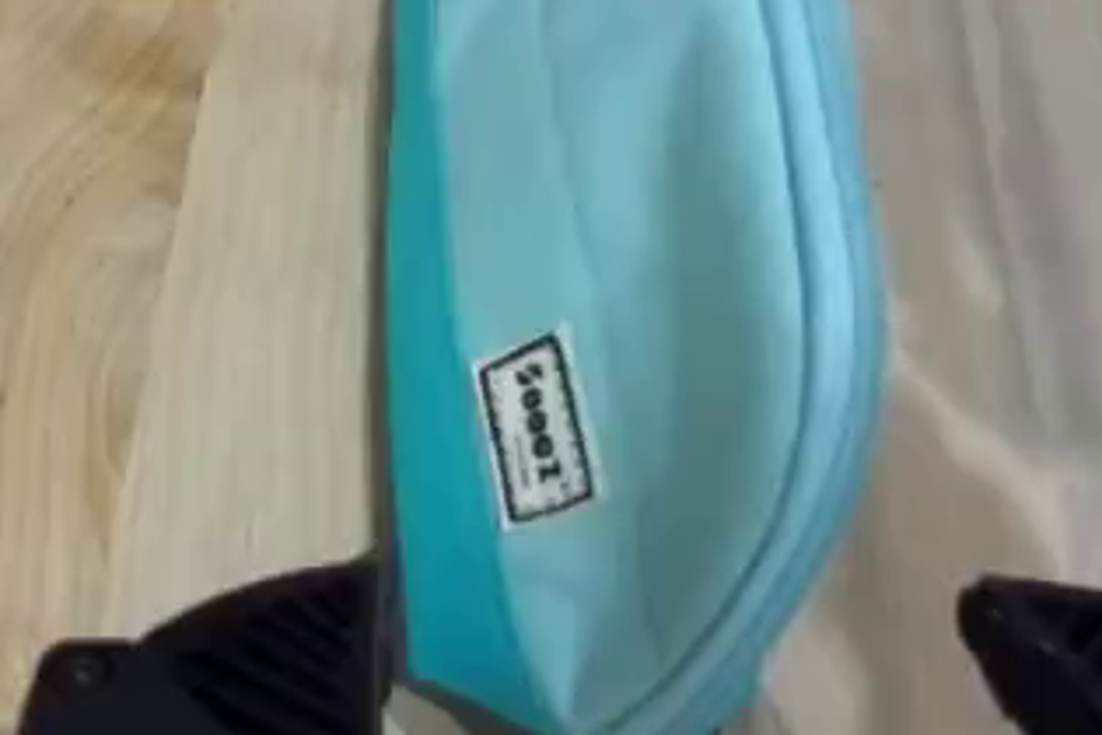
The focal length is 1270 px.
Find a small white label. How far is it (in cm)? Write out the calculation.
Pixel: (533, 411)
Edges: (518, 347), (553, 511)
Apparent size = √((553 − 518)² + (511 − 347)²) = 168 px
Physical size ≈ 3.2 cm
Depth = focal length × physical size / apparent size = 1270 × 3.2 / 168 = 24.2 cm
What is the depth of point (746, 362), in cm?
19.4
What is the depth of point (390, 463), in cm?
26.6
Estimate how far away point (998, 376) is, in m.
0.337
